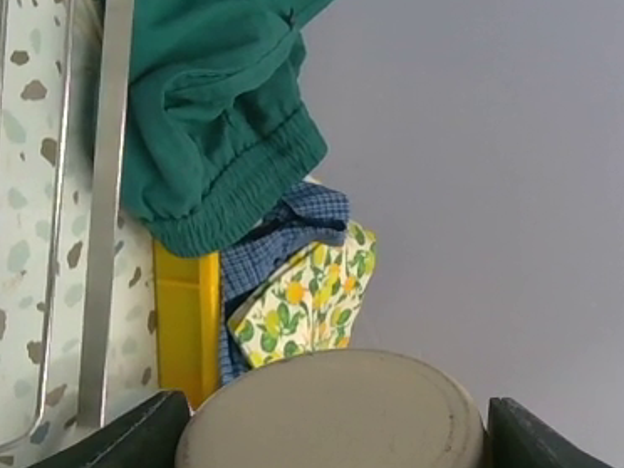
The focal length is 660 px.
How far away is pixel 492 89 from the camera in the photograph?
769 millimetres

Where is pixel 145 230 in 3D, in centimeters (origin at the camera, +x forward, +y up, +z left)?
(53.6, 0.2, 13.1)

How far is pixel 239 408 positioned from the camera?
128mm

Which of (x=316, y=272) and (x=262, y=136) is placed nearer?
(x=262, y=136)

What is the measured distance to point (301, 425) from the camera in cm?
12.2

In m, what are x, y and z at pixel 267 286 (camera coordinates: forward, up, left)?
(0.583, -0.047, 0.038)

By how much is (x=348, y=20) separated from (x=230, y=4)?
0.38m

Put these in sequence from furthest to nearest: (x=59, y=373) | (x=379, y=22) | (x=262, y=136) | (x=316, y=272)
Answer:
(x=379, y=22) > (x=316, y=272) > (x=262, y=136) > (x=59, y=373)

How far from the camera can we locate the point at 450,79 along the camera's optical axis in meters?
0.79

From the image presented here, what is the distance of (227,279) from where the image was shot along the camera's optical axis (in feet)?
1.77

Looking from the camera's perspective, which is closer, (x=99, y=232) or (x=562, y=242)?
(x=99, y=232)

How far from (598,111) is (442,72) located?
7.34 inches

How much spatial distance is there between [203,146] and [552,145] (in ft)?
1.43

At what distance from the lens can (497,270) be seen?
0.79m

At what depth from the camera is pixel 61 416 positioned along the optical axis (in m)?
0.46

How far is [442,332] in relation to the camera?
81.7 centimetres

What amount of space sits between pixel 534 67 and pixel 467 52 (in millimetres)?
80

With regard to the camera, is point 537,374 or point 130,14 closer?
point 130,14

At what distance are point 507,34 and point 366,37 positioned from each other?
0.17m

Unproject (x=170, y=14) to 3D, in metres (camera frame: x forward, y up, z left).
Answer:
(0.447, 0.141, 0.091)

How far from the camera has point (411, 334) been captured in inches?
32.74

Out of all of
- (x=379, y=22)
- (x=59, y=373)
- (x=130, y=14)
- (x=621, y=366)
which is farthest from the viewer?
(x=379, y=22)

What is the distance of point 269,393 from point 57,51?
0.37 metres
